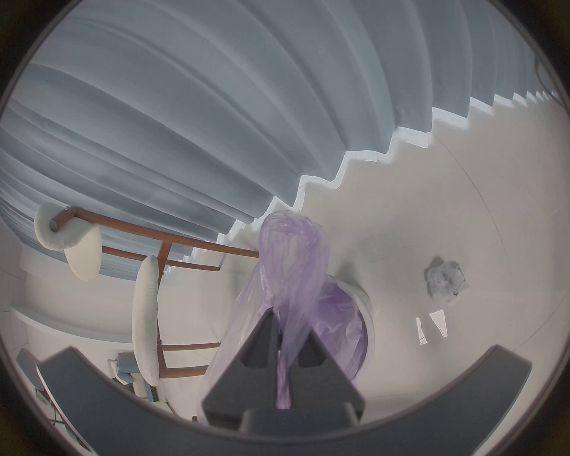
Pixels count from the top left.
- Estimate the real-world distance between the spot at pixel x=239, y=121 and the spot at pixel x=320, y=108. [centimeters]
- My estimate is 23.7 centimeters.
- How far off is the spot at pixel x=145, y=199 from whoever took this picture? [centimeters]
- The spot at pixel x=145, y=199 sits about 47.9 centimeters away.
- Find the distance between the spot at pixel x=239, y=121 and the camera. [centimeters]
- It's 37.6 centimeters away.
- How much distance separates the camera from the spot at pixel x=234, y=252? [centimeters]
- I'd say 58.0 centimeters.
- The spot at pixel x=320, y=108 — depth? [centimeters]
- 36.2 centimeters.
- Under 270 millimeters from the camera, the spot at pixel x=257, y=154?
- no
